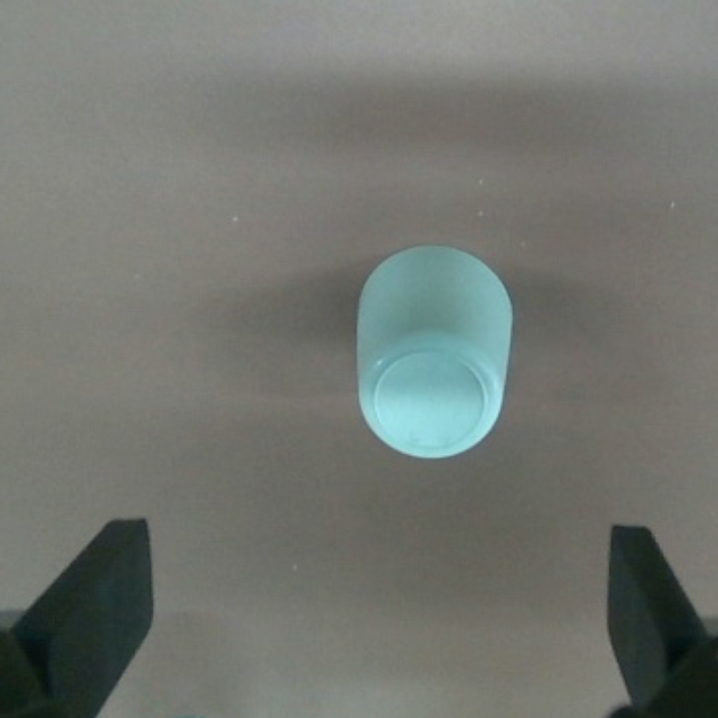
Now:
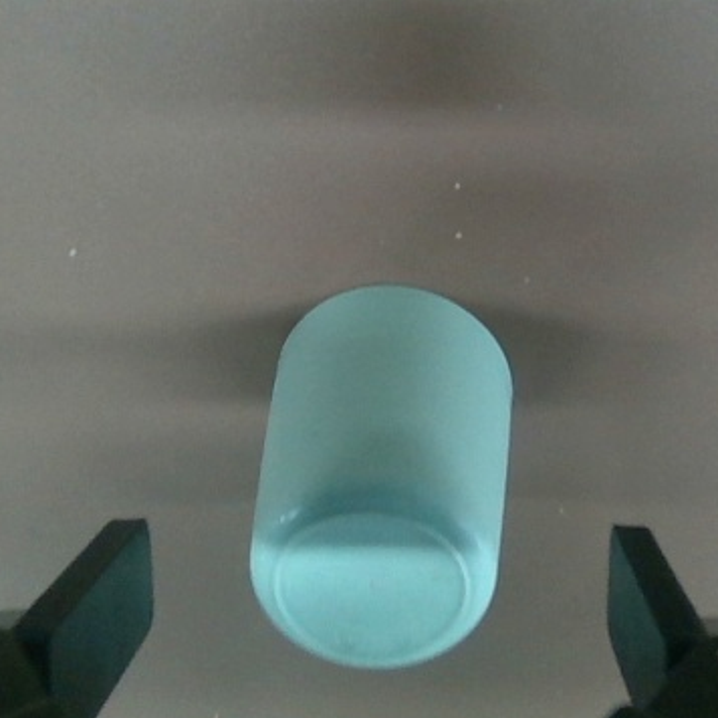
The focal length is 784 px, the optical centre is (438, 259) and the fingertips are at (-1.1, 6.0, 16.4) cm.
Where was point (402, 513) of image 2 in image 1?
[448, 351]
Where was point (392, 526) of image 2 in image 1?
[441, 361]
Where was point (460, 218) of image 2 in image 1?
[488, 211]
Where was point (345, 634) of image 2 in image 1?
[412, 433]
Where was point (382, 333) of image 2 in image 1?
[433, 271]
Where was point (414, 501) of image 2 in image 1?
[455, 346]
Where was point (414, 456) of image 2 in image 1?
[454, 328]
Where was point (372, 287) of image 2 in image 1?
[425, 246]
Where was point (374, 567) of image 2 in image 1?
[430, 392]
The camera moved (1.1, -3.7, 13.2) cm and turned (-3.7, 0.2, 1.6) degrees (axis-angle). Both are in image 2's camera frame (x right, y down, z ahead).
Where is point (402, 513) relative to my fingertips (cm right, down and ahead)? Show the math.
Same point in image 1: (448, 351)
Lens distortion: small
With the camera's turn undone = (448, 351) rotated by (3.7, -0.2, -1.6) degrees = (447, 300)
Parallax in y = 300 - 513 = -213 px
Pixels from centre = 300 - 259 = 41 px
Depth = (focal length * move down - pixels from centre * move ahead) / parallax = (784 * (-3.7) - 41 * 13.2) / (-213) = (-2900.8 - 541.2) / (-213) = -3442 / (-213) = 16.2 cm
Right of the camera = (x - centre x) * depth / focal length = (402 - 438) * 16.2 / 784 = -0.7 cm
Down from the camera = (y - centre y) * depth / focal length = (513 - 259) * 16.2 / 784 = 5.2 cm
Offset = (right, down, depth) - fingertips = (-0.7, 5.2, 16.2) - (-1.1, 6.0, 16.4) = (0.4, -0.8, -0.2) cm
Would the fingertips close on that exact spot? yes
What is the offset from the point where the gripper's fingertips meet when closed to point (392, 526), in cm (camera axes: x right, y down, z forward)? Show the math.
Same point in image 1: (441, 361)
Lens distortion: small
With the camera's turn undone = (441, 361) rotated by (3.7, -0.2, -1.6) degrees = (440, 310)
Parallax in y = 310 - 526 = -216 px
Pixels from centre = 310 - 259 = 51 px
Depth = (focal length * move down - pixels from centre * move ahead) / parallax = (784 * (-3.7) - 51 * 13.2) / (-216) = (-2900.8 - 673.2) / (-216) = -3574 / (-216) = 16.5 cm
Right of the camera = (x - centre x) * depth / focal length = (392 - 438) * 16.5 / 784 = -1.0 cm
Down from the camera = (y - centre y) * depth / focal length = (526 - 259) * 16.5 / 784 = 5.6 cm
Offset = (right, down, depth) - fingertips = (-1.0, 5.6, 16.5) - (-1.1, 6.0, 16.4) = (0.1, -0.4, 0.1) cm
Would the fingertips close on that exact spot? yes
